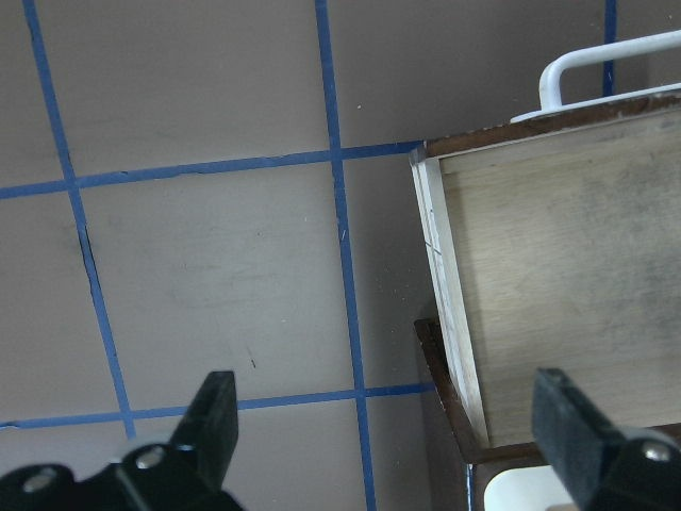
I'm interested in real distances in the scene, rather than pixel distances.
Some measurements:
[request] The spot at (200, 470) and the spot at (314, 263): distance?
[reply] 358 mm
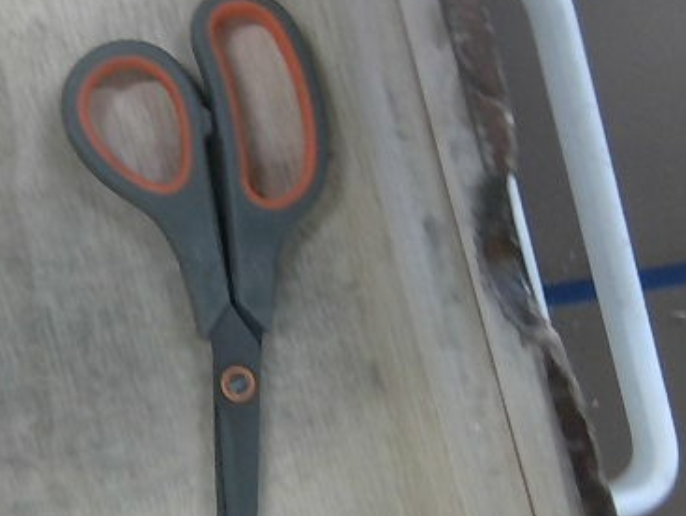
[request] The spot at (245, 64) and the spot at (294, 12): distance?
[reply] 22 mm
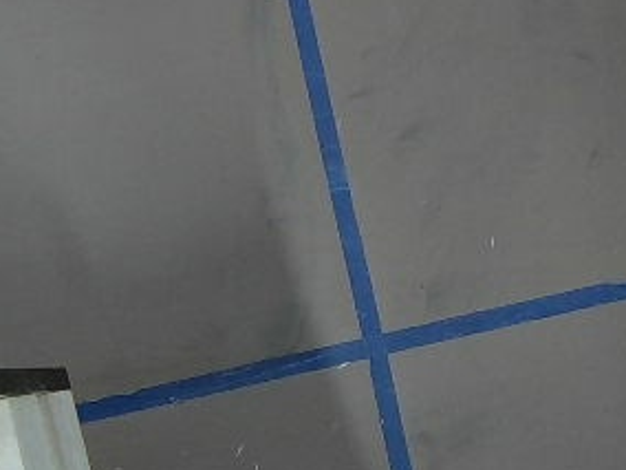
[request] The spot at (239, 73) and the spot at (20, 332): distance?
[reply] 162 mm
